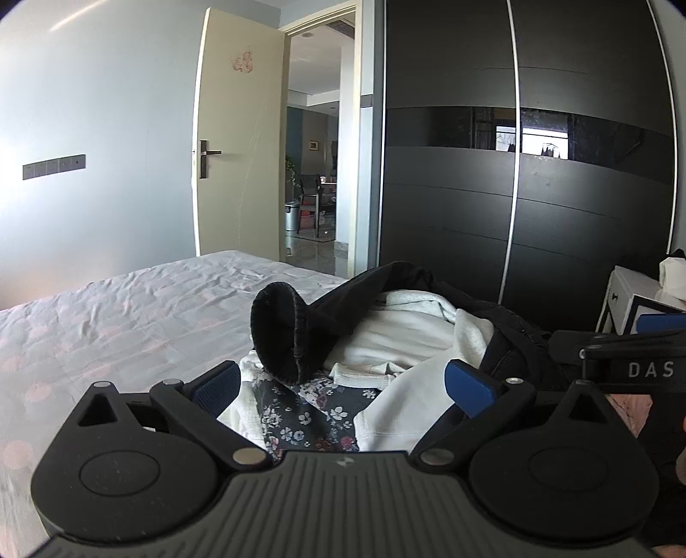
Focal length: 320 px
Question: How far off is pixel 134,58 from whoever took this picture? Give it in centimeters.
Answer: 133 cm

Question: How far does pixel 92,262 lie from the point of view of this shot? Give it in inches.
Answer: 61 in

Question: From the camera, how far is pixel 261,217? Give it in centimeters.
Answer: 243 cm

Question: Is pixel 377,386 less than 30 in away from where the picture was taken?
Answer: yes

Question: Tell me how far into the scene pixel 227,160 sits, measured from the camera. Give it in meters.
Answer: 2.03 m

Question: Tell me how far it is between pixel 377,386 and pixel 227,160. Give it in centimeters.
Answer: 214 cm

